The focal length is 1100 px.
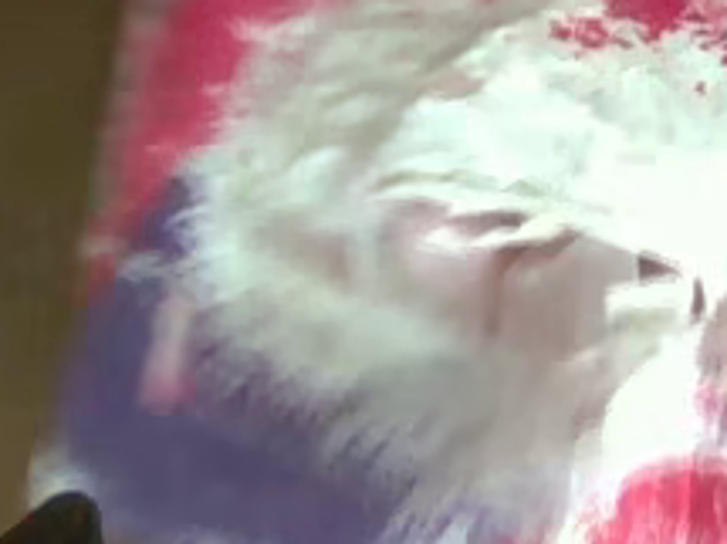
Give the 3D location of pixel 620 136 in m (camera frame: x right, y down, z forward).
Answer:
(0.030, -0.016, 0.127)

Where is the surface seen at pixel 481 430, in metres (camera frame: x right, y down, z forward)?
(0.015, 0.019, 0.135)

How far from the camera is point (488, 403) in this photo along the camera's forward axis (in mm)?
135

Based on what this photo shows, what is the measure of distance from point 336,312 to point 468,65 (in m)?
0.04

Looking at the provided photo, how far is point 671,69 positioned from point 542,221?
2.3 centimetres

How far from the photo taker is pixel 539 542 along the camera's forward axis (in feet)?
0.44

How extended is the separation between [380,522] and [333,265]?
33 millimetres

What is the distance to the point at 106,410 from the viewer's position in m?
0.16

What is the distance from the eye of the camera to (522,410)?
13.3 cm

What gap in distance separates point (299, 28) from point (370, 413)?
5.0cm

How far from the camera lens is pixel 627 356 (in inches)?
5.07

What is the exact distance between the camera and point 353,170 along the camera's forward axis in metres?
0.14

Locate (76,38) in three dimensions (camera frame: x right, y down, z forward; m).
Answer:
(-0.062, -0.051, 0.235)

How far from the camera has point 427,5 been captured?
0.13 meters

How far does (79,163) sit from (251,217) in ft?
0.35

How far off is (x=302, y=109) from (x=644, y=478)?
6.1cm

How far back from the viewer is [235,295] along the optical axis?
14.7 centimetres

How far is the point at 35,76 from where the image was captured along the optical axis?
240 millimetres
